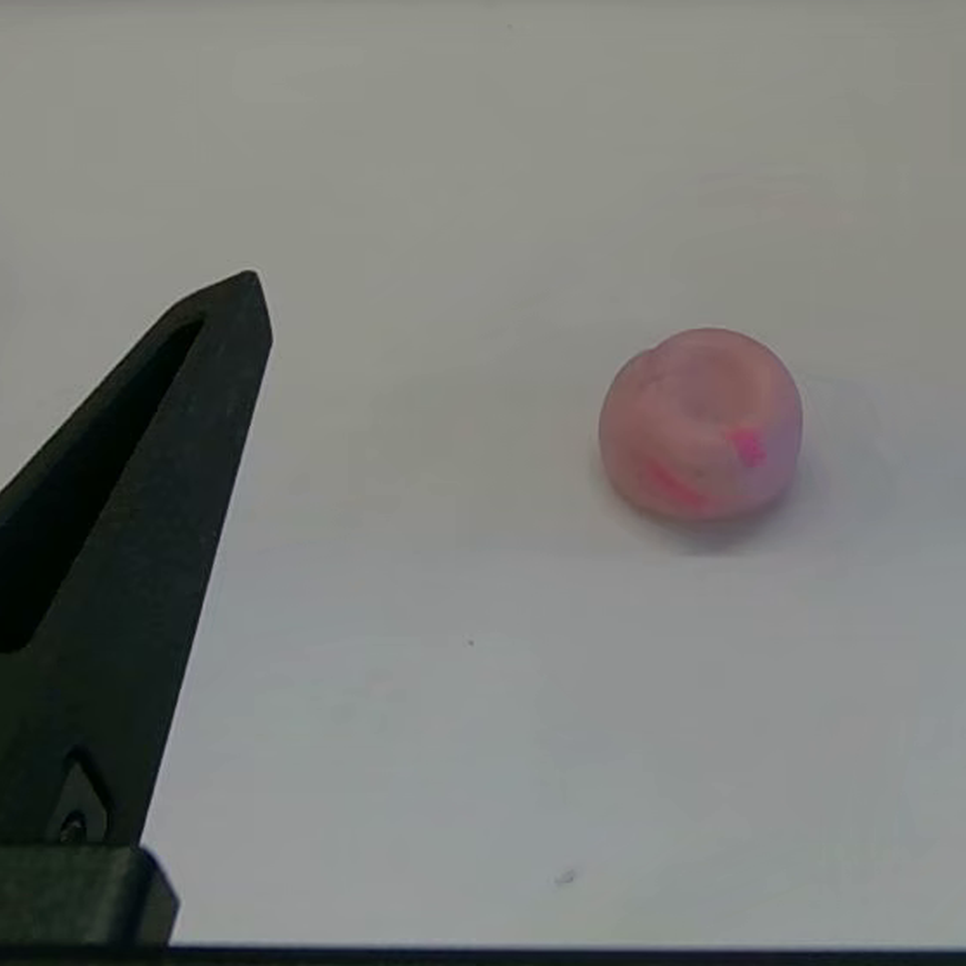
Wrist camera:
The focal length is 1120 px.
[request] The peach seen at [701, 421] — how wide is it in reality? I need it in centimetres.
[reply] 6.4 cm
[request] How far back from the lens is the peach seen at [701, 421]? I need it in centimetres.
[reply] 33.9 cm
